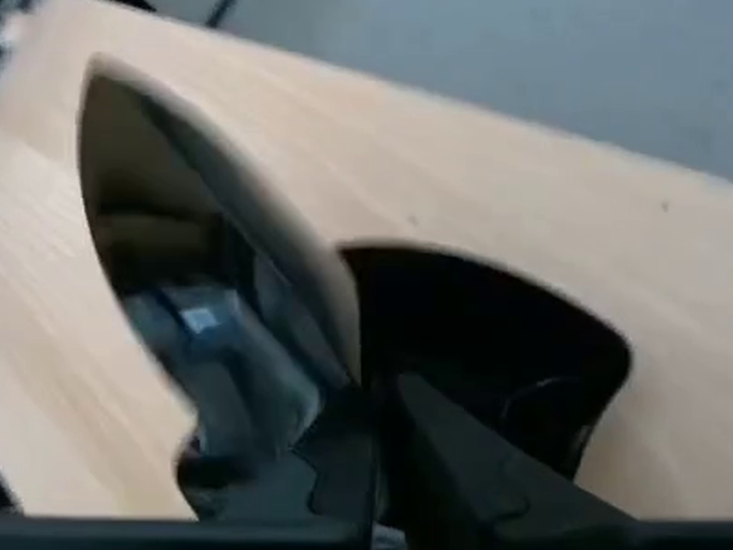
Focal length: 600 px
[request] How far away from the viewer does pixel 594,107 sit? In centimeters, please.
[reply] Looks like 123.7 cm.
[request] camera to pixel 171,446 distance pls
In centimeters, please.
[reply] It's about 18.7 cm away.
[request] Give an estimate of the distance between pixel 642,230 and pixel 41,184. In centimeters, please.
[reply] About 25.2 cm.
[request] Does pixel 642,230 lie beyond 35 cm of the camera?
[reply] No.
